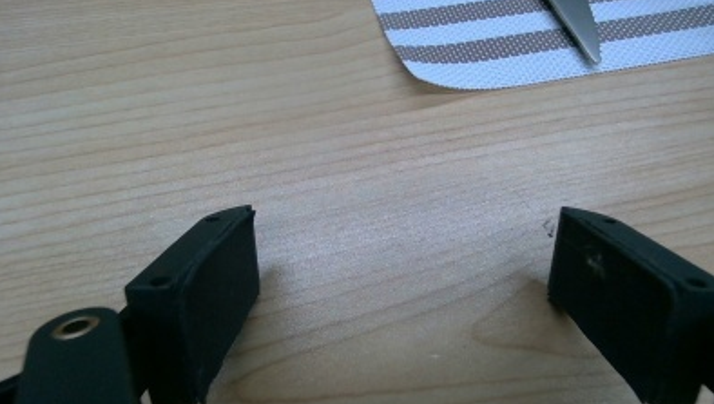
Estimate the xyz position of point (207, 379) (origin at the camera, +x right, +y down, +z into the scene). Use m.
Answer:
(-0.026, 0.031, 0.068)

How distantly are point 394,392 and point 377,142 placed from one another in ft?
0.240

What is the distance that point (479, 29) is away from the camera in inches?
5.97

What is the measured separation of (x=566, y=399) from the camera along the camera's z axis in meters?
0.089

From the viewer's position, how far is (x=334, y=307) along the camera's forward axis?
0.101 m

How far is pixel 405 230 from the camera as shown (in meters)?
0.111

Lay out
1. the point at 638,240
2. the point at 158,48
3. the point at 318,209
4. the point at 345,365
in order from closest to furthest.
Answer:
the point at 638,240 < the point at 345,365 < the point at 318,209 < the point at 158,48

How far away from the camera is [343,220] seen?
113 mm

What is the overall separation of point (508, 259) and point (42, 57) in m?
0.178

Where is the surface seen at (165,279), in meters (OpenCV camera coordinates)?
(-0.030, 0.012, 0.063)

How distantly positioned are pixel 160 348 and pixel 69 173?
89 millimetres

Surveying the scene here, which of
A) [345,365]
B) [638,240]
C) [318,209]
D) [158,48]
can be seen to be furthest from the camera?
[158,48]

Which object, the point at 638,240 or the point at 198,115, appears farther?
the point at 198,115

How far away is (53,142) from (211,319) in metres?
0.102

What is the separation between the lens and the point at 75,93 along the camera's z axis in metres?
0.139

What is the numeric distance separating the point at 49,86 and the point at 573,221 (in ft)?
0.562

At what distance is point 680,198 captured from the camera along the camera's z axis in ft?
0.375

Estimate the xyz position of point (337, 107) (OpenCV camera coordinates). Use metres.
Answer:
(-0.006, -0.032, 0.134)

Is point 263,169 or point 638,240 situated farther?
point 263,169

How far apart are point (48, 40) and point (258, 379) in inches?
6.01

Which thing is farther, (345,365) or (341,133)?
(341,133)

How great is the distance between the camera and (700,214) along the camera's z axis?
0.112 meters

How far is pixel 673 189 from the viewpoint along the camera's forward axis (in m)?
0.116
